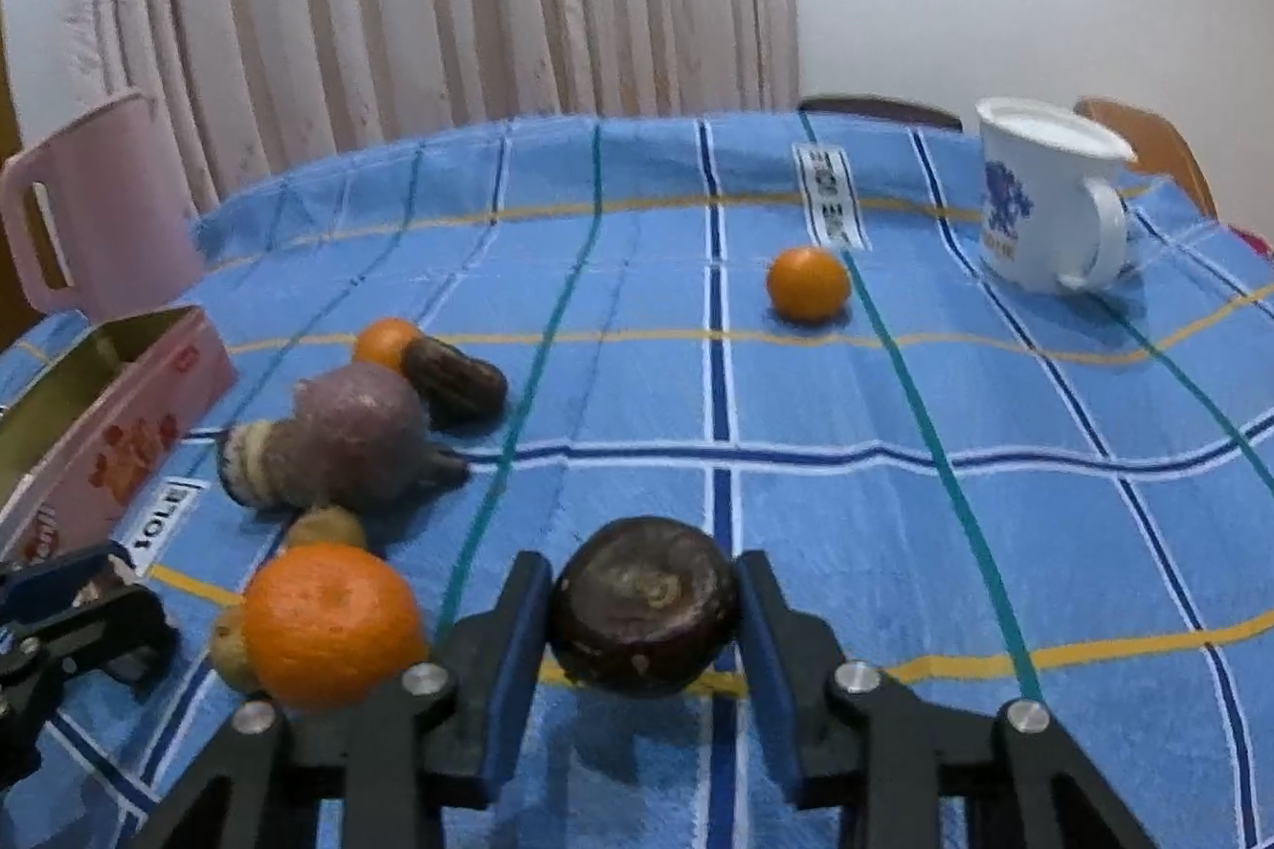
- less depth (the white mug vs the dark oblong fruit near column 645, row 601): dark oblong fruit
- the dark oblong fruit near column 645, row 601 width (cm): 3.5
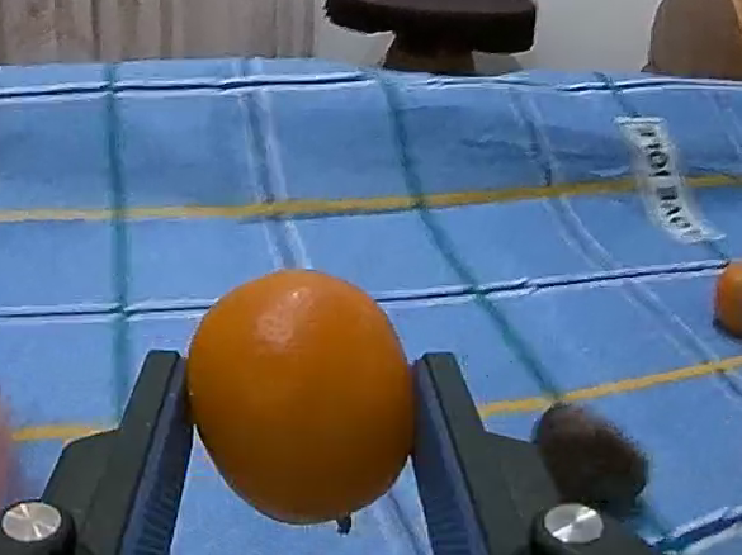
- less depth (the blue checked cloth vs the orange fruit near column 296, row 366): orange fruit
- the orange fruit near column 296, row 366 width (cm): 3.3
